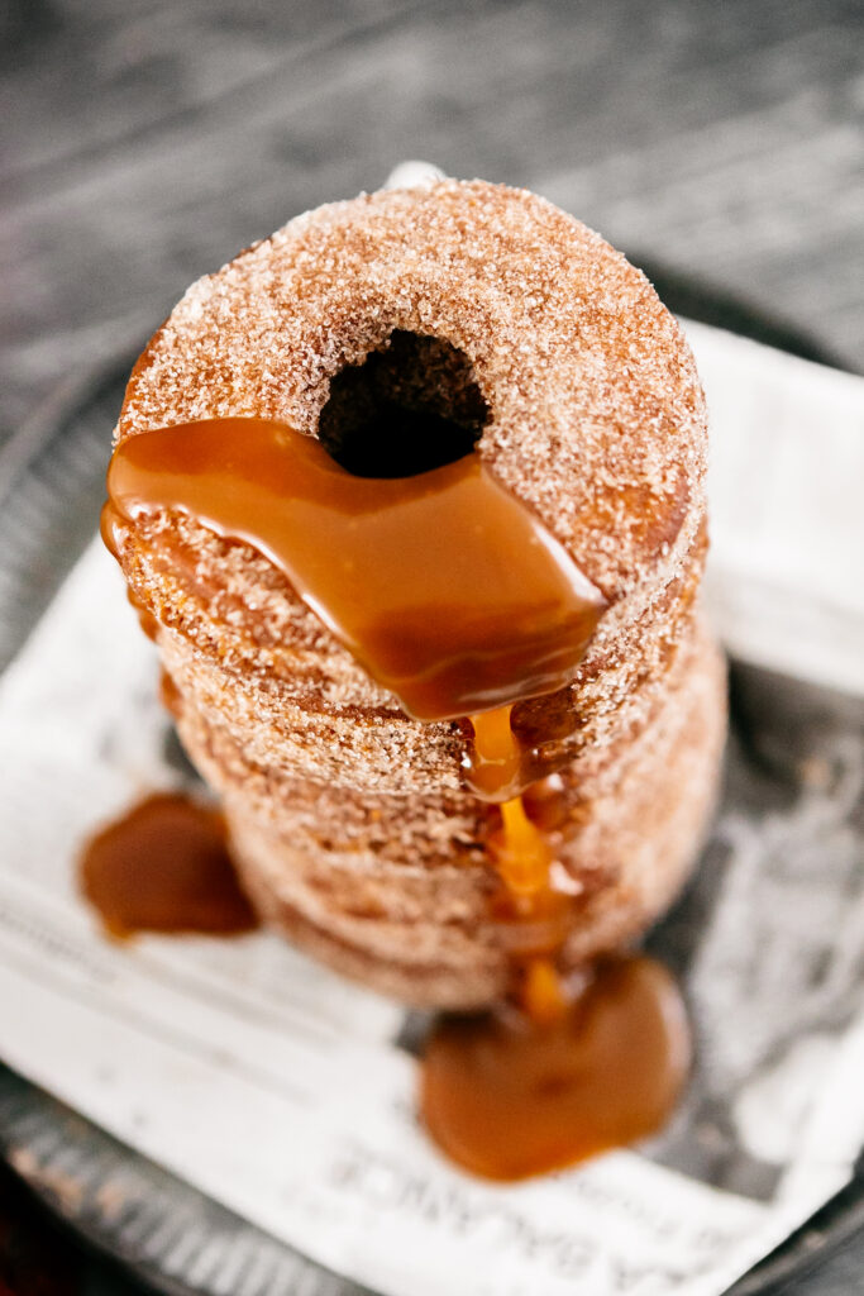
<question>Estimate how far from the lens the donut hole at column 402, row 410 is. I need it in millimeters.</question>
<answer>about 287 mm</answer>
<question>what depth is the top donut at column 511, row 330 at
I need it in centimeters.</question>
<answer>about 26 cm</answer>
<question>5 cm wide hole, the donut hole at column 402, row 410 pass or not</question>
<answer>yes</answer>
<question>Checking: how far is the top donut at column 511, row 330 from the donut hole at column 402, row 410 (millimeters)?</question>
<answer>about 28 mm</answer>
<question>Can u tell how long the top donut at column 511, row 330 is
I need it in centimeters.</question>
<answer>about 8 cm</answer>
